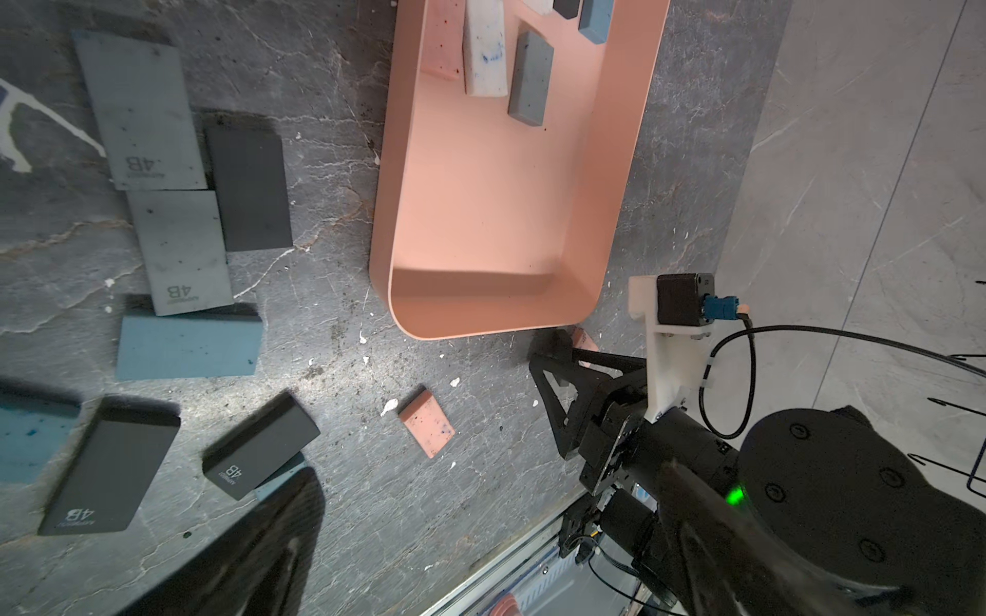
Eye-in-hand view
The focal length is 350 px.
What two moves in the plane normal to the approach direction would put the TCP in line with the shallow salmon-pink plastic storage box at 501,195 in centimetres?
0.7cm to the right, 3.8cm up
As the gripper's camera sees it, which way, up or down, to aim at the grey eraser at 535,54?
up
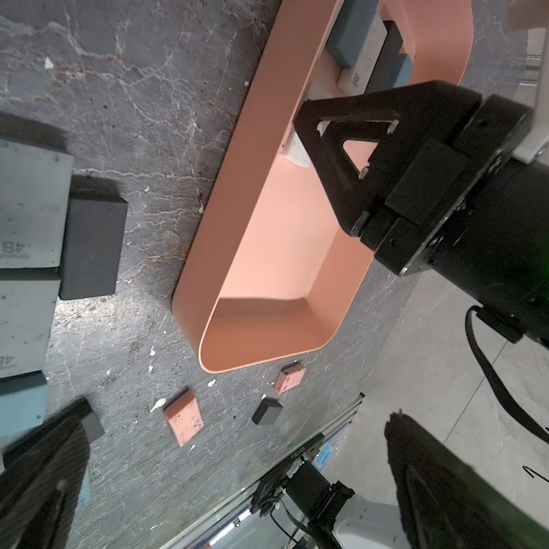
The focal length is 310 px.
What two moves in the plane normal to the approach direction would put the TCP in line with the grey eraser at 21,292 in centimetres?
8.6cm to the left, 2.3cm up
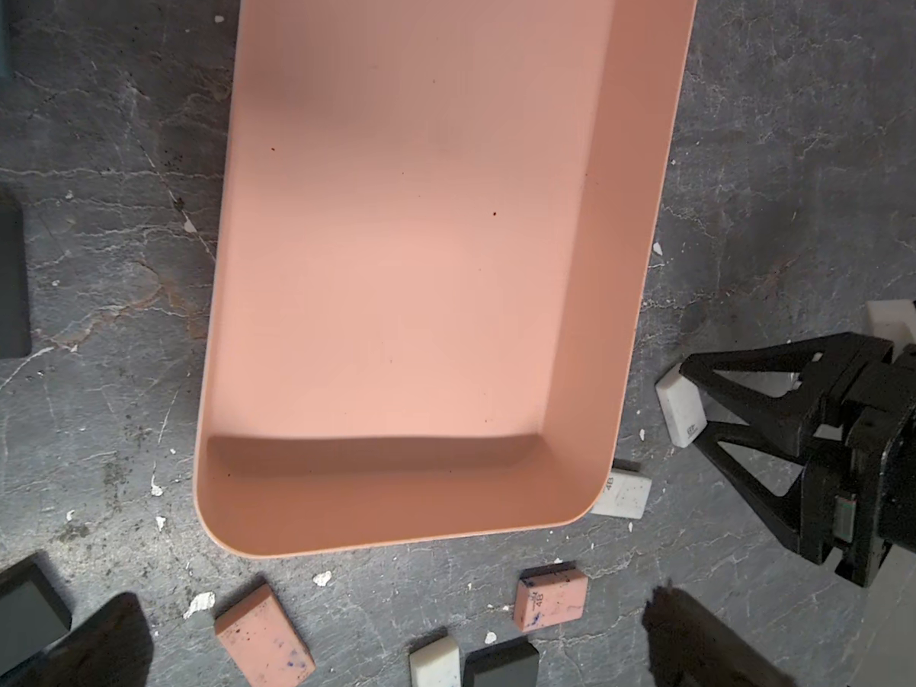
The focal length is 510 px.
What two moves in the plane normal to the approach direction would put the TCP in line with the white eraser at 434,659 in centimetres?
1.7cm to the right, 16.0cm down
